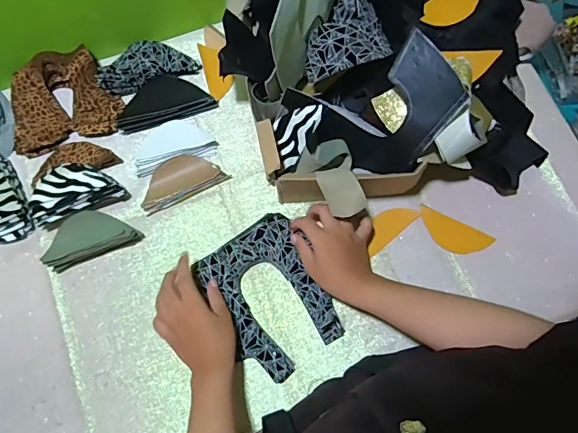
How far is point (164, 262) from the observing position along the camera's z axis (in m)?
0.611

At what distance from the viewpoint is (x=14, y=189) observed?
1.990ft

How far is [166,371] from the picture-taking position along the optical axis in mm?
571

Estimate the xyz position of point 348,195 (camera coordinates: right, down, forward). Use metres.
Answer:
(0.069, -0.025, 0.516)

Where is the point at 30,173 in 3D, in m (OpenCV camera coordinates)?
(-0.383, -0.065, 0.655)

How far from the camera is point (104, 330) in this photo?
0.584 metres

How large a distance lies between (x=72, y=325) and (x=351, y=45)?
1.668 ft

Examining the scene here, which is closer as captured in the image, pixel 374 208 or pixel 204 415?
pixel 204 415

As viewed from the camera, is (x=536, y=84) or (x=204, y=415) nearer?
(x=204, y=415)

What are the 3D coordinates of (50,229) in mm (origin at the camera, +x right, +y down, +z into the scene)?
(-336, 19, 621)

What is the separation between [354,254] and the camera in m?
0.543

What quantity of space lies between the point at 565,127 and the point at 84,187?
67.9 cm

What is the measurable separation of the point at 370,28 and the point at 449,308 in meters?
0.348

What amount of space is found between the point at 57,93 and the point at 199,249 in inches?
13.58

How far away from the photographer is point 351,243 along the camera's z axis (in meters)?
0.548

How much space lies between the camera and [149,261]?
2.007ft

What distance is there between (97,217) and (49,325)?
15.8 cm

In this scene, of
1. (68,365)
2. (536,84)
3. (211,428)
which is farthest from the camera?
(536,84)

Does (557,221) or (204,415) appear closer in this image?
(204,415)

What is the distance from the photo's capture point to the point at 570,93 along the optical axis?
777 mm

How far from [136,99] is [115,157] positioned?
91mm

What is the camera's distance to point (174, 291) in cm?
53.3

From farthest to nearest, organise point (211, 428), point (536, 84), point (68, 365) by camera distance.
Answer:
1. point (536, 84)
2. point (68, 365)
3. point (211, 428)
